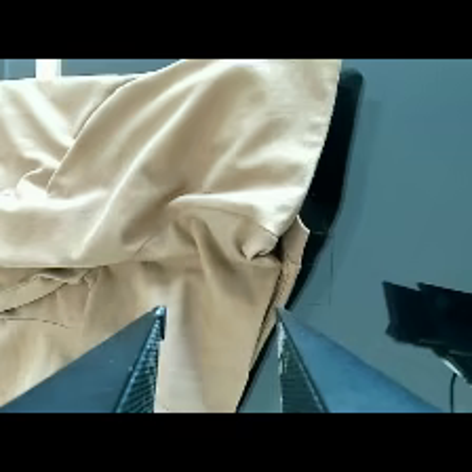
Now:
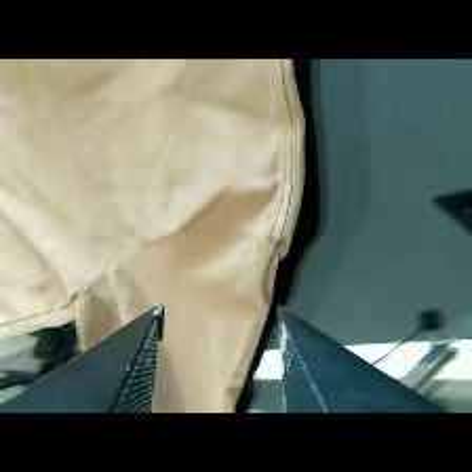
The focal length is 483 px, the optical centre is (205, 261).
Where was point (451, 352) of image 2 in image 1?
out of view
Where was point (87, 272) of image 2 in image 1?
hidden
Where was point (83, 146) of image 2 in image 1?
[115, 259]
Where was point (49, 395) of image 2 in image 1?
on the gripper
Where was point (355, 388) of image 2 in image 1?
on the gripper
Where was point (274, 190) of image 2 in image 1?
hidden
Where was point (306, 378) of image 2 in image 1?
on the gripper
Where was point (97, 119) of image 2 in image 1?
[142, 247]
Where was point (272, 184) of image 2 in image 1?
hidden
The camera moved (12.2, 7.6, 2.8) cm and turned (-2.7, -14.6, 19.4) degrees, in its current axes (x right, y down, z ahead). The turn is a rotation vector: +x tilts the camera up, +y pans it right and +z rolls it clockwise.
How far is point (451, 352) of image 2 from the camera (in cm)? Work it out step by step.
Same point in image 1: out of view, so can't triangulate
Estimated depth ≈ 22.8 cm
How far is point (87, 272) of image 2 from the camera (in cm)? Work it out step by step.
Same point in image 1: hidden, so can't triangulate
Estimated depth ≈ 39.2 cm
